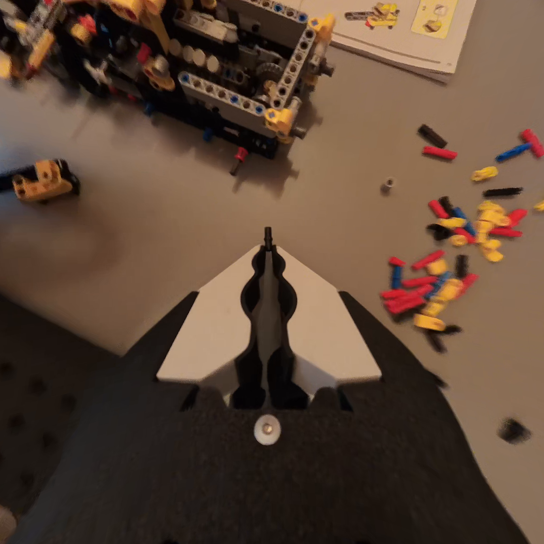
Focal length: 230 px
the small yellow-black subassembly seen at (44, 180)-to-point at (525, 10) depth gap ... 38 mm.
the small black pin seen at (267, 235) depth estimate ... 152 mm.
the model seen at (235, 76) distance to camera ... 147 mm.
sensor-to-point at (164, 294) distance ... 163 mm.
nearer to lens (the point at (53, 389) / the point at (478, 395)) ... The point at (53, 389).
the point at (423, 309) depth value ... 162 mm.
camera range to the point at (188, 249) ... 166 mm.
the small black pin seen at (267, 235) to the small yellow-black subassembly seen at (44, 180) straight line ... 150 mm.
